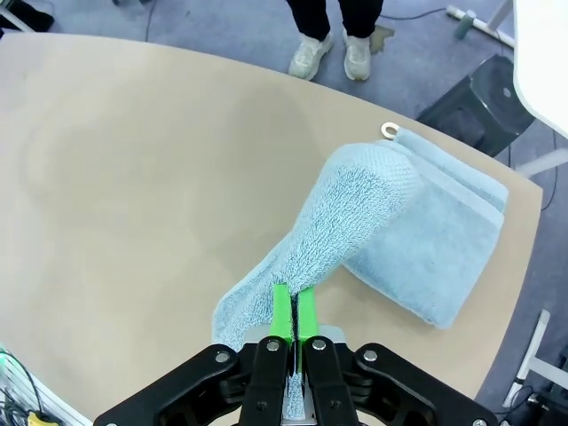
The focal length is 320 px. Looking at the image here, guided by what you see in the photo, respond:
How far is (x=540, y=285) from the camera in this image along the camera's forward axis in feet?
3.770

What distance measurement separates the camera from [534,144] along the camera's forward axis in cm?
122.6

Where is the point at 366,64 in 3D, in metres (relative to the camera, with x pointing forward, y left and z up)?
(1.256, -0.348, 0.670)

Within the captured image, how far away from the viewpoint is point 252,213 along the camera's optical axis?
1.270ft

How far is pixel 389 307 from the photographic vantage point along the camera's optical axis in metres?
0.364

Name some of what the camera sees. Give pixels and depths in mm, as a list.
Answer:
- towel (310, 257): 149 mm

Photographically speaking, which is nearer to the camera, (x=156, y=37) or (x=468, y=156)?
(x=468, y=156)

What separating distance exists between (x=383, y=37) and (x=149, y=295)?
1.490 meters

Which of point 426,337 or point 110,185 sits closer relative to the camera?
point 426,337

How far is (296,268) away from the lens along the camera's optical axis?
0.488ft

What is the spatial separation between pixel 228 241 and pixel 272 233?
0.055 meters

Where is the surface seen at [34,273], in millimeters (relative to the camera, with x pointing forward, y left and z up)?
(407, 411, -89)

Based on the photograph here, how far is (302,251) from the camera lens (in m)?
0.150

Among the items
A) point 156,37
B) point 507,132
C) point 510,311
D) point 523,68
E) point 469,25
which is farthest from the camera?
point 156,37

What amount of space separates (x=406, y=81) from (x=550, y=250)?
1.065m

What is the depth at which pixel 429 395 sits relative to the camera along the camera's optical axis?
75mm

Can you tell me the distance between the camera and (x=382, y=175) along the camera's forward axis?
151mm

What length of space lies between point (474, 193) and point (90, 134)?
0.548m
